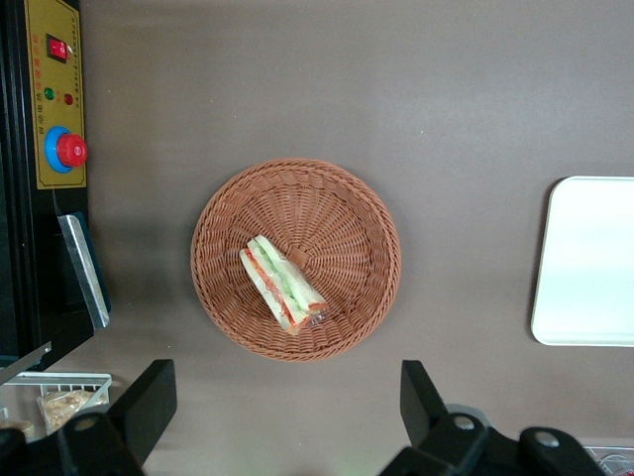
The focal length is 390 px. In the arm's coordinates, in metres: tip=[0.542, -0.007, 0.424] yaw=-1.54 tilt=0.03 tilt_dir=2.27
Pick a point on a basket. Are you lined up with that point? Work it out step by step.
Basket: pixel (324, 218)
Going straight down, the gripper lands at: (316, 228)
Error right in the image ≈ 0.012 m
Error up in the image ≈ 0.014 m
Image right, in the arm's axes = (cos(yaw), sin(yaw)) = (cos(-1.54), sin(-1.54)) = (0.031, -1.000)
Image up, in the arm's axes = (-sin(yaw), cos(yaw)) = (1.000, 0.031)
Move = error right * image right + error up * image up = 0.012 * (0.031, -1.000) + 0.014 * (1.000, 0.031) = (0.014, -0.012) m
Target = tip + move = (0.542, -0.007) + (0.014, -0.012) = (0.556, -0.019) m
Length of the move = sqrt(0.014^2 + (-0.012)^2) = 0.018 m
Lined up (within 0.02 m)? 0.018 < 0.02, so yes
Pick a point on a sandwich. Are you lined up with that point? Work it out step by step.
Sandwich: pixel (293, 301)
Going straight down, the gripper lands at: (316, 228)
Error right in the image ≈ -0.026 m
Error up in the image ≈ -0.080 m
Image right, in the arm's axes = (cos(yaw), sin(yaw)) = (cos(-1.54), sin(-1.54)) = (0.031, -1.000)
Image up, in the arm's axes = (-sin(yaw), cos(yaw)) = (1.000, 0.031)
Move = error right * image right + error up * image up = -0.026 * (0.031, -1.000) + (-0.080) * (1.000, 0.031) = (-0.081, 0.024) m
Target = tip + move = (0.542, -0.007) + (-0.081, 0.024) = (0.461, 0.017) m
Length of the move = sqrt((-0.081)^2 + 0.024^2) = 0.084 m
Lined up (within 0.02 m)? 0.084 >= 0.02, so no
